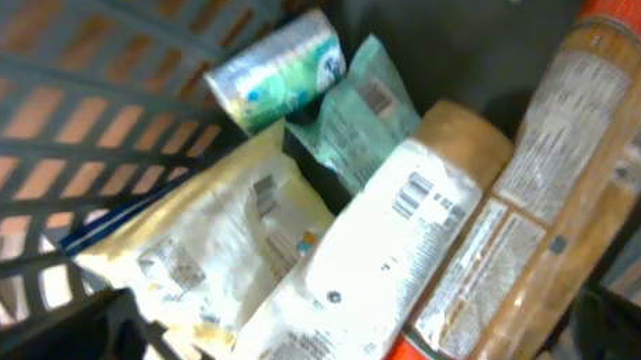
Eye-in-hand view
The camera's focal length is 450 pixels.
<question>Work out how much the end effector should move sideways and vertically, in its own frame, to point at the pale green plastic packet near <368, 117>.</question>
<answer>Right 0.2 inches / down 0.9 inches</answer>
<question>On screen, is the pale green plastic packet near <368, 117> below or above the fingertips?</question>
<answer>Above</answer>
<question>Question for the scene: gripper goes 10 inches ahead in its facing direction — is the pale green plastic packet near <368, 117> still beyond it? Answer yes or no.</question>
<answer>No</answer>
